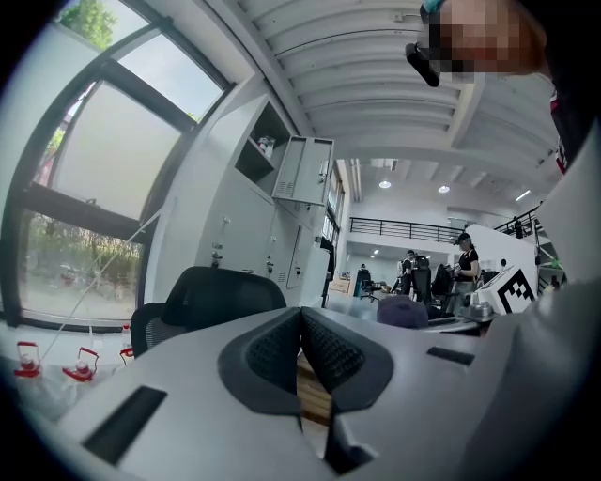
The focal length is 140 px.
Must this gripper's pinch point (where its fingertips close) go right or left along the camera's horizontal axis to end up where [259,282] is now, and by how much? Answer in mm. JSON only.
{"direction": "left", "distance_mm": 145}

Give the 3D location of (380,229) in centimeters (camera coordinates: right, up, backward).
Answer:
(374.1, 37.1, -614.9)

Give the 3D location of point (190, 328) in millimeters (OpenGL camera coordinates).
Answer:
(-292, -240, -282)

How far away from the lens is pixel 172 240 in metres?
0.490

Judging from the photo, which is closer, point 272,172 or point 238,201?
point 238,201

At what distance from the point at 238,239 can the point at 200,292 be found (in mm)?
247

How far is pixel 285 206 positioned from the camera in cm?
80.0

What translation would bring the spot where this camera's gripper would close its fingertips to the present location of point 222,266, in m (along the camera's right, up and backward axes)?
(-0.281, -0.046, -0.343)

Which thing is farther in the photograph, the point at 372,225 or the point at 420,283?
the point at 372,225

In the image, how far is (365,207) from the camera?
6393mm

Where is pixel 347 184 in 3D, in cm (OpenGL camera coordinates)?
(205.1, 231.1, -582.3)

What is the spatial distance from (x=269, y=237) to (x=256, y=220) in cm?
12.6

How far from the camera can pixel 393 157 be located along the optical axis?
157.4 centimetres

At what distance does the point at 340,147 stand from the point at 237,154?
179.0 centimetres

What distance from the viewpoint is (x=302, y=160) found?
2.360 feet

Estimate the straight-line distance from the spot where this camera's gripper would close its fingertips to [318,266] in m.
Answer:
1.346

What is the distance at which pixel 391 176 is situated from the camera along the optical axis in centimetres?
551.6

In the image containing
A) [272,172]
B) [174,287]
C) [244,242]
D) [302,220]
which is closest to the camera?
[174,287]

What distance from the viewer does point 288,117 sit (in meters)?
1.442

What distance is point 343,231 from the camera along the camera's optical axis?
19.484ft

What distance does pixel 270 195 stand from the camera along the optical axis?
2.249ft

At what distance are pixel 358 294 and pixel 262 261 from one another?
5056 millimetres

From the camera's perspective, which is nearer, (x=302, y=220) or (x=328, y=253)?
(x=302, y=220)

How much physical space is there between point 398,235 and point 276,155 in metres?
6.943

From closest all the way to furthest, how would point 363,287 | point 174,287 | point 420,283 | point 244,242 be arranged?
point 174,287 < point 244,242 < point 420,283 < point 363,287

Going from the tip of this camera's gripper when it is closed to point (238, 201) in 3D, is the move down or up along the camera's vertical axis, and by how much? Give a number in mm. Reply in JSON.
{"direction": "up", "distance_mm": 187}

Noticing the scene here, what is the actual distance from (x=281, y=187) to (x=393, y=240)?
22.330 feet
